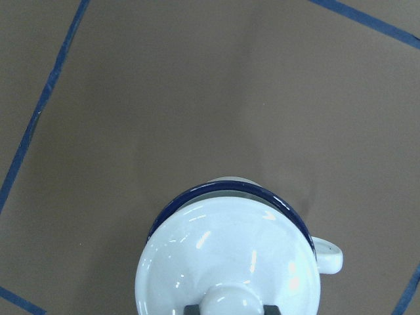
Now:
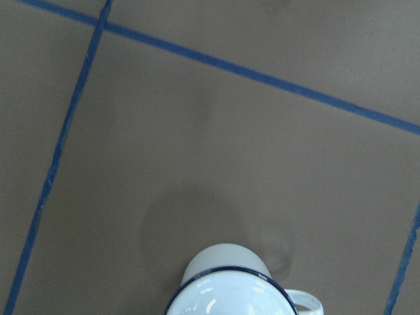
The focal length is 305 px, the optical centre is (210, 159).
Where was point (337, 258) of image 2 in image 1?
[363, 212]
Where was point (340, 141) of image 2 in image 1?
[387, 76]
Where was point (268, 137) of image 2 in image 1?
[301, 62]
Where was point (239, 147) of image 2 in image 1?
[267, 71]
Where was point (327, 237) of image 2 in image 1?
[355, 187]
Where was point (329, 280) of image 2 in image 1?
[350, 235]
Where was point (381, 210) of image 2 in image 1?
out of view
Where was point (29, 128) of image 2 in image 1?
[35, 25]
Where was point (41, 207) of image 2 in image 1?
[39, 113]
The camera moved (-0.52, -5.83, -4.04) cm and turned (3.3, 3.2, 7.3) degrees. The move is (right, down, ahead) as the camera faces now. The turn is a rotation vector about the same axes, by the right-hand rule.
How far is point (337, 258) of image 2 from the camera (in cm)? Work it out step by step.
In image 1: (363, 212)
Lens distortion: small
Without the rotation = (363, 212) rotated by (-3.3, -3.2, -7.3) degrees = (350, 210)
Disparity in y = 210 - 258 = -48 px
Pixels from centre = 210 - 159 = 51 px
Depth = (focal length × move down - pixels from centre × move ahead) / disparity = (305 × (-5.83) - 51 × (-4.04)) / (-48) = (-1778.15 - (-206.04)) / (-48) = -1572.11 / (-48) = 32.8 cm
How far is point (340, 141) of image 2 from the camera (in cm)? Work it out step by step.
In image 1: (387, 76)
Lens distortion: small
Without the rotation = (387, 76) rotated by (-3.3, -3.2, -7.3) degrees = (352, 77)
Disparity in y = 77 - 141 = -64 px
Pixels from centre = 77 - 159 = -82 px
Depth = (focal length × move down - pixels from centre × move ahead) / disparity = (305 × (-5.83) - (-82) × (-4.04)) / (-64) = (-1778.15 - 331.28) / (-64) = -2109.43 / (-64) = 33.0 cm
